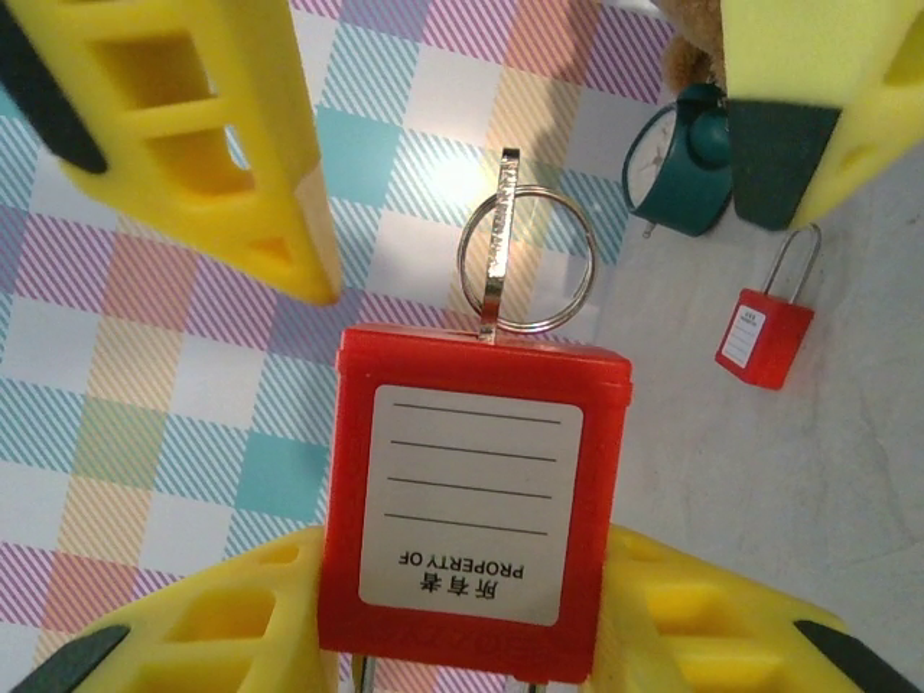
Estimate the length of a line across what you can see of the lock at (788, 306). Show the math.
Actual size ≈ 3.5 cm
Edge pixels: (747, 289), (812, 317)
Size in the image = sqrt((812 - 747)^2 + (317 - 289)^2) = 71 px
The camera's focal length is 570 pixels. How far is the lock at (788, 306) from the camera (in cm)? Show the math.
Depth = focal length * actual size / size in the image = 570 * 3.5 / 71 = 28.1 cm
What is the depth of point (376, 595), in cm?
7.4
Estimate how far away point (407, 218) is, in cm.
60.2
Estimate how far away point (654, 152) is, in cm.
41.6
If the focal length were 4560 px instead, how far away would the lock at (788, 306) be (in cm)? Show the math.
Depth = focal length * actual size / size in the image = 4560 * 3.5 / 71 = 224.8 cm
